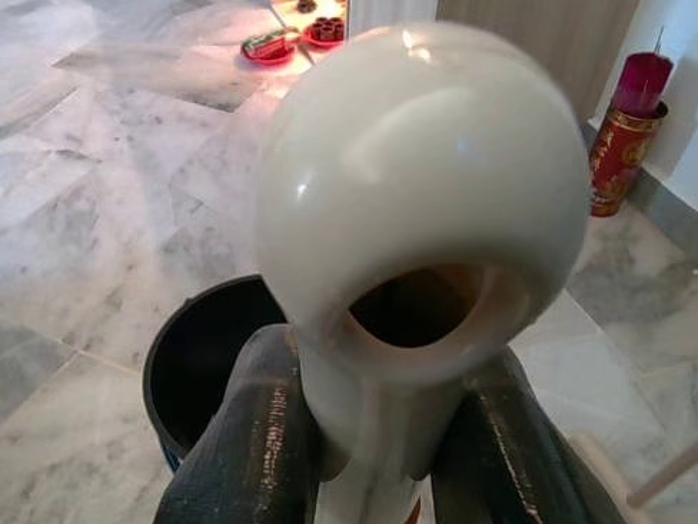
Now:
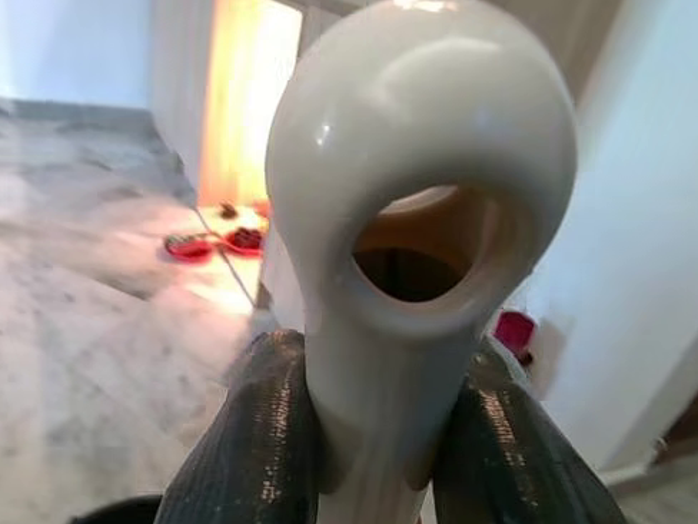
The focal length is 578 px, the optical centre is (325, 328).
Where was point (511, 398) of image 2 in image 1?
on the gripper
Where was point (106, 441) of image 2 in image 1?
[213, 249]
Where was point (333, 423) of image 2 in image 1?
on the gripper
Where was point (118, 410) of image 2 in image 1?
[220, 219]
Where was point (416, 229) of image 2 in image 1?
moved
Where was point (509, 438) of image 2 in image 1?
on the gripper
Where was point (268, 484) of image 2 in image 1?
on the gripper
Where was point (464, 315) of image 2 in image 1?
moved
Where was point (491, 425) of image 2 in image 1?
on the gripper
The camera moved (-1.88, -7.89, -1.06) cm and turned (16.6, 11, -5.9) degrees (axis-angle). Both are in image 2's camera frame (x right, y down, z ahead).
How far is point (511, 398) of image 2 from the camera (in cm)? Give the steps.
In image 1: it moves with the camera, so can't triangulate
Depth ≈ 7.7 cm
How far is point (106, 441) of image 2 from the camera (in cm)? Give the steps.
In image 1: (213, 249)
Lens distortion: small
Without the rotation = (213, 249) rotated by (-16.6, -11, 5.9) degrees = (92, 400)
Disparity in y = 400 - 441 = -41 px
Pixels from centre = 400 - 328 = 72 px
Depth = (focal length × move down - pixels from centre × move ahead) / disparity = (578 × (-7.89) - 72 × (-1.06)) / (-41) = (-4560.42 - (-76.32)) / (-41) = -4484.1 / (-41) = 109.4 cm
